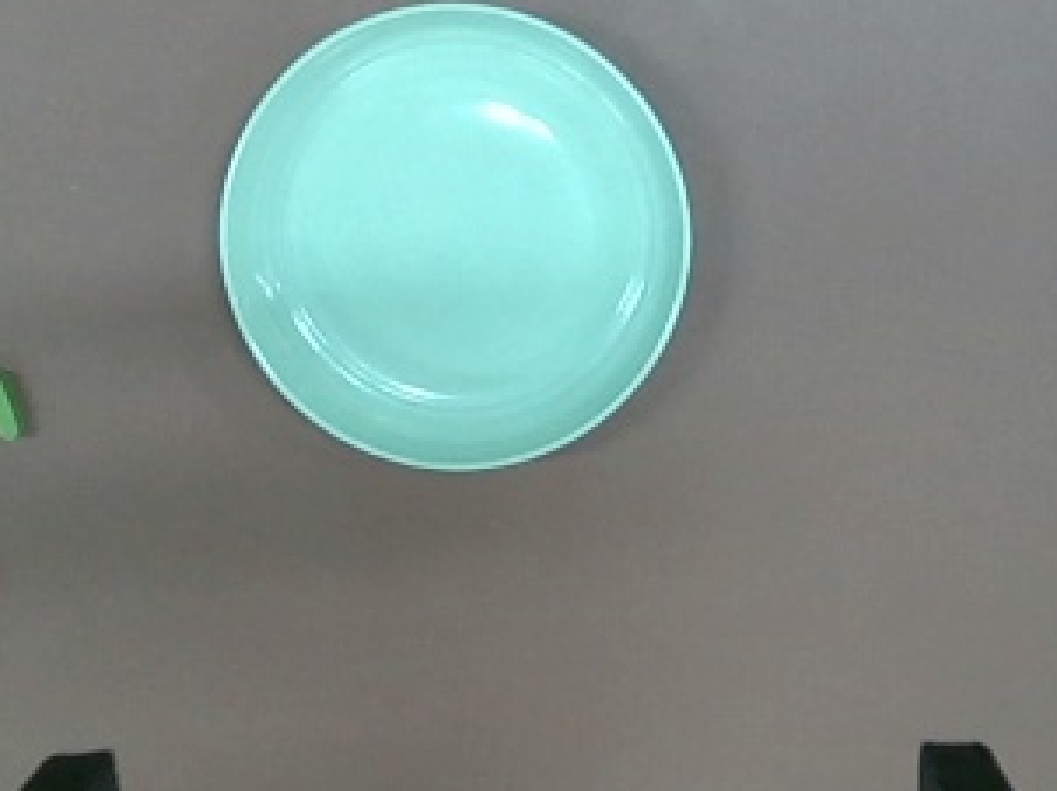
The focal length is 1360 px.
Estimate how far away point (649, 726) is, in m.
0.63
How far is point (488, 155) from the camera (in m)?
0.59
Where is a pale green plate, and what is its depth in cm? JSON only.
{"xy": [453, 236], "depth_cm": 59.2}
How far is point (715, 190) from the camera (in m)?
0.59
